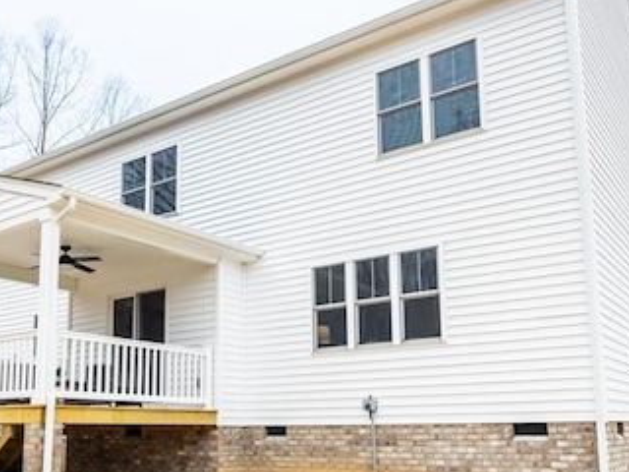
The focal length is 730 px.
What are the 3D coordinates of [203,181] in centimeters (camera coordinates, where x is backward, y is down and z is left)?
(-1253, -94, 193)

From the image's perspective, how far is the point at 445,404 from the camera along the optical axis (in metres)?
9.24

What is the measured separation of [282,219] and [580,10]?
5023 mm

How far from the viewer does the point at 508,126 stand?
30.8 ft

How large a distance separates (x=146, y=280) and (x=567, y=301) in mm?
6843

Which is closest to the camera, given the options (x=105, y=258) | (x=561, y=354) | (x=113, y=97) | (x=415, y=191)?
(x=561, y=354)

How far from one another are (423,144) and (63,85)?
79.0ft

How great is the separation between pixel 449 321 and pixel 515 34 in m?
3.73

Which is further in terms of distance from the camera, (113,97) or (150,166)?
(113,97)

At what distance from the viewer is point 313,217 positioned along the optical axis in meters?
11.0

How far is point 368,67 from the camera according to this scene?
35.6ft

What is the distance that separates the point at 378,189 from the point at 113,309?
549 centimetres

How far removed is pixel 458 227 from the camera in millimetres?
9539

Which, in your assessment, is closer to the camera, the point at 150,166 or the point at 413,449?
the point at 413,449

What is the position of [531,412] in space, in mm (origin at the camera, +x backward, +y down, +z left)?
(-8596, 2027, -2488)

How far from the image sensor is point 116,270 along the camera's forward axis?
12592 millimetres

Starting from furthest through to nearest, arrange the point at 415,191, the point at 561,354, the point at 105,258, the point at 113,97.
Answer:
the point at 113,97 > the point at 105,258 > the point at 415,191 > the point at 561,354

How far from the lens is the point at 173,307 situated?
11.8 m

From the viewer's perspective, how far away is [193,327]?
37.5 ft

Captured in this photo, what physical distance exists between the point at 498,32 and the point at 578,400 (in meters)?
4.68

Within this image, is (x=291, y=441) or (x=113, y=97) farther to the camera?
(x=113, y=97)

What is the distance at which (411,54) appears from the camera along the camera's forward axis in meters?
10.5

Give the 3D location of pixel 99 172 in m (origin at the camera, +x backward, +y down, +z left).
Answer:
(-14.31, -1.28, 4.30)
